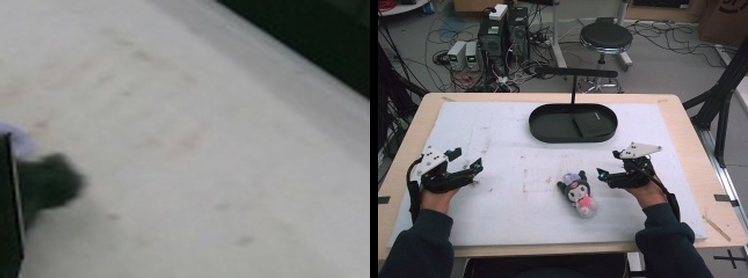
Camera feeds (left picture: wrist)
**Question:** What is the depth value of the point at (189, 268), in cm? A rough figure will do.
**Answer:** Seen from the camera, the point at (189, 268) lies at a depth of 18 centimeters.

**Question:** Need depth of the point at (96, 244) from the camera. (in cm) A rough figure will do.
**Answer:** The distance from the camera to the point at (96, 244) is 18 centimeters.

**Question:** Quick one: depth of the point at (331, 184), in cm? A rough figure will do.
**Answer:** The point at (331, 184) sits 21 centimeters from the camera.

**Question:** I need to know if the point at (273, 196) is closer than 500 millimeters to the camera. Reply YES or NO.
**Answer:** YES

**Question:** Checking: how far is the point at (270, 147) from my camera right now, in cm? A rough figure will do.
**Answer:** The point at (270, 147) is at a depth of 22 centimeters.

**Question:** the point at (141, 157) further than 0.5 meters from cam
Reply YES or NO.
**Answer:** NO

